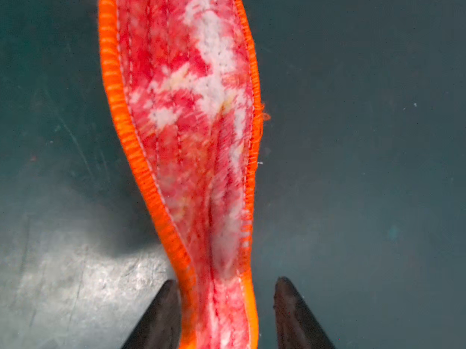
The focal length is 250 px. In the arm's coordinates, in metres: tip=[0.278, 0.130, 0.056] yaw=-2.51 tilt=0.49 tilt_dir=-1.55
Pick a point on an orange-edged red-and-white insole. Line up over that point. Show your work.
Orange-edged red-and-white insole: at (179, 64)
Where the gripper would land: (225, 288)
Error right in the image: about -0.016 m
Error up in the image: about 0.085 m
Image right, in the arm's axes = (cos(yaw), sin(yaw)) = (cos(-2.51), sin(-2.51)) = (-0.807, -0.590)
Image up, in the arm's axes = (-sin(yaw), cos(yaw)) = (0.590, -0.807)
Move = error right * image right + error up * image up = -0.016 * (-0.807, -0.590) + 0.085 * (0.590, -0.807) = (0.063, -0.059) m
New position = tip + move = (0.278, 0.130) + (0.063, -0.059) = (0.341, 0.071) m
Length of the move = sqrt(0.063^2 + (-0.059)^2) = 0.086 m
Lined up already (within 0.02 m)? 0.086 >= 0.02, so no
